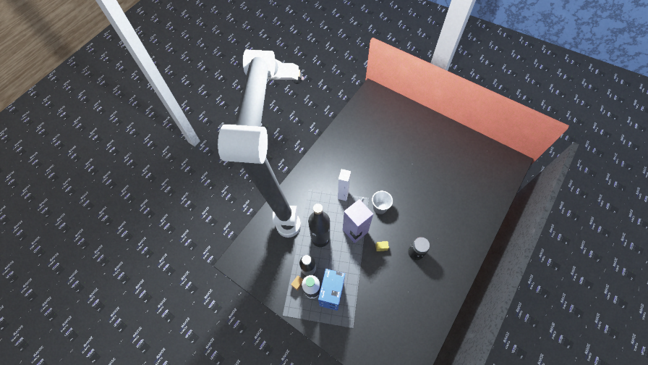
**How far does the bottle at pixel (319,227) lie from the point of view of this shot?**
~118 centimetres.

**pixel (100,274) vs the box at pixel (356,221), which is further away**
Pixel (100,274).

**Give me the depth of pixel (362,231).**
~130 centimetres.

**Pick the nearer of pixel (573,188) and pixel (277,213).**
Pixel (277,213).

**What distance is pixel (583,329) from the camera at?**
~202 centimetres.

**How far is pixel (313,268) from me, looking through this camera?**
~123 centimetres.

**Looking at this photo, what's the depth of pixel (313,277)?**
~120 centimetres.

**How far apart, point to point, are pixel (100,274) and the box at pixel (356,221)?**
~189 centimetres.

